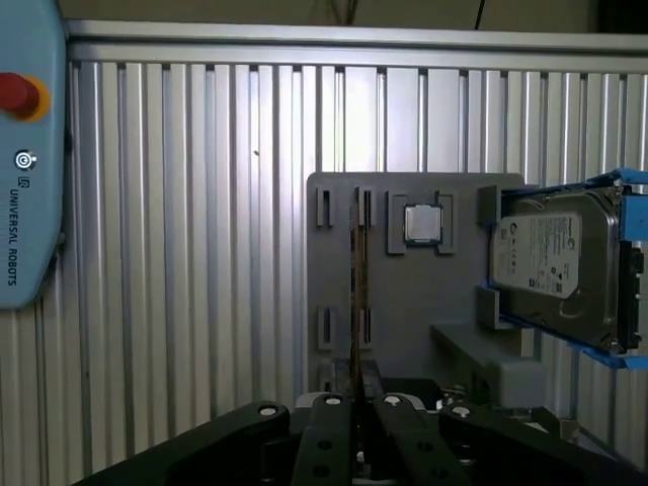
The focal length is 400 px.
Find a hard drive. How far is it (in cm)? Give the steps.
Position in the image: (565, 270)
Edge pixels: (566, 186), (566, 337)
Size in the image = 337 − 186 = 151 px
Real size ≈ 10.3 cm
Depth = focal length × real size / size in the image = 400 × 10.3 / 151 = 27.3 cm
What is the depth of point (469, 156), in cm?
37.8
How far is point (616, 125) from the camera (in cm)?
38.6
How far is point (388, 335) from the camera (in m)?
0.375
